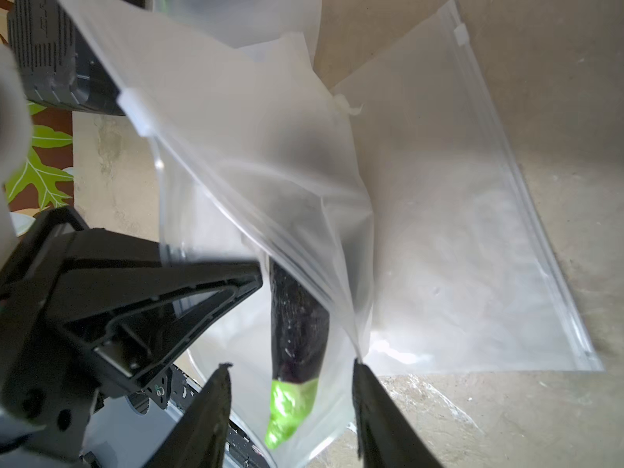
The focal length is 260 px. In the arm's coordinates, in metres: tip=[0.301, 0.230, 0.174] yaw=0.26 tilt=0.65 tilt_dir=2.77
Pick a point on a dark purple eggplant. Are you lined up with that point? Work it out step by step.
Dark purple eggplant: at (297, 320)
Spot straight below the gripper: (387, 277)
Offset right in the picture ≈ -0.012 m
Offset up in the picture ≈ 0.010 m, after correcting for the viewing angle (in raw pixels, the point is below the landing spot)
Picture right, in the arm's axes = (cos(yaw), sin(yaw)) = (cos(0.26), sin(0.26)) = (0.966, 0.257)
Picture up, in the arm's axes = (-sin(yaw), cos(yaw)) = (-0.257, 0.966)
Move = offset right × picture right + offset up × picture up = -0.012 × (0.966, 0.257) + 0.010 × (-0.257, 0.966) = (-0.014, 0.007) m
Target = tip + move = (0.301, 0.230) + (-0.014, 0.007) = (0.287, 0.237) m
Length of the move = √((-0.014)² + 0.007²) = 0.016 m
Lined up (within 0.02 m)? 0.016 < 0.02, so yes
